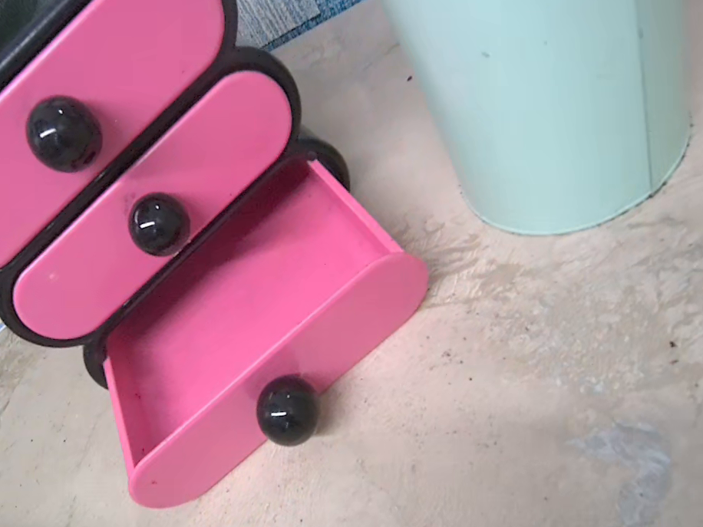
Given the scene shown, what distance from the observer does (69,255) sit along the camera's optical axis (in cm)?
25.5

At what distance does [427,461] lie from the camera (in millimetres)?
226

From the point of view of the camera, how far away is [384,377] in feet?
0.856

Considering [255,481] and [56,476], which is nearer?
[255,481]

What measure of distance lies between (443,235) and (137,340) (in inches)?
8.27

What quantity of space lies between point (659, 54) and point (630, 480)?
0.477 feet

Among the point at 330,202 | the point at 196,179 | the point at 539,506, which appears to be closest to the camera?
the point at 539,506

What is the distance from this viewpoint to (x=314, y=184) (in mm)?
339

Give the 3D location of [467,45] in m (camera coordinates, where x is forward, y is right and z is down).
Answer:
(0.200, 0.041, -0.074)

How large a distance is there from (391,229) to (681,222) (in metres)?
0.141

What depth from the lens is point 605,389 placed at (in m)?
0.212

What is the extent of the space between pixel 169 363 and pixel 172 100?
154 mm

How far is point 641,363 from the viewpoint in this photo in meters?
0.212

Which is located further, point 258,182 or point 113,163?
point 258,182

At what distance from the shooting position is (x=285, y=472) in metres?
0.254

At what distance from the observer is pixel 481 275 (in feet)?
0.880

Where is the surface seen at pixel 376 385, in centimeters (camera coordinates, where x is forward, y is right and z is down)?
(26.0, 1.1, 5.7)

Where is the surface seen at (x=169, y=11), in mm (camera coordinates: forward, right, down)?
(228, -82, -104)

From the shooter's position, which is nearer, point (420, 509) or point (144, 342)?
point (420, 509)

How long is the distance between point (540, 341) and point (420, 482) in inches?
3.05

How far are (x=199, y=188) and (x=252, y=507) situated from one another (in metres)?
0.158

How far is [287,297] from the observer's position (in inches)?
12.06

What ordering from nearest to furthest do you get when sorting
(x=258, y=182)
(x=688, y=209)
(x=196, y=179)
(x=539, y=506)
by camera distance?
(x=539, y=506) → (x=688, y=209) → (x=196, y=179) → (x=258, y=182)
